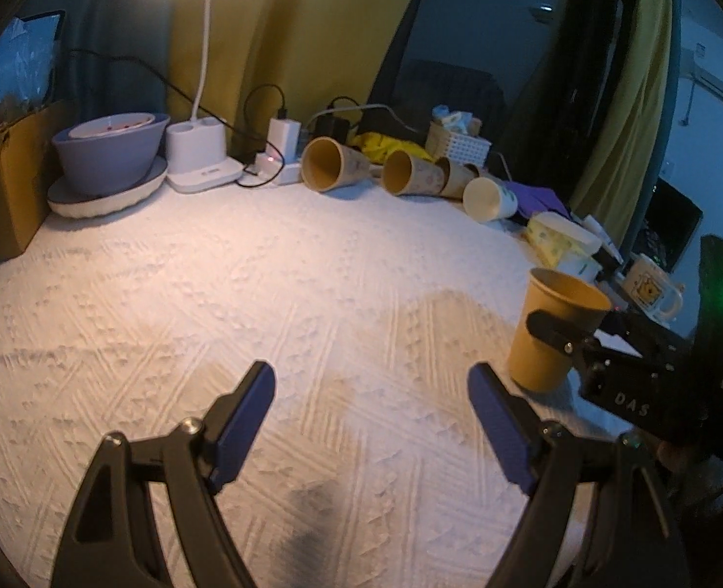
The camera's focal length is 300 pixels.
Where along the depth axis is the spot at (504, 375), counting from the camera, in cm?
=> 20.8cm
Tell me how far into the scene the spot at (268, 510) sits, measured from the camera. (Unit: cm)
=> 10.7cm
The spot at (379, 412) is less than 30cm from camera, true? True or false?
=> true
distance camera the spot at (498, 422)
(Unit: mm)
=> 84mm
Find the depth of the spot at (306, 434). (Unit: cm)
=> 14.4cm
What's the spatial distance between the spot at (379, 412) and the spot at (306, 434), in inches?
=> 1.8in
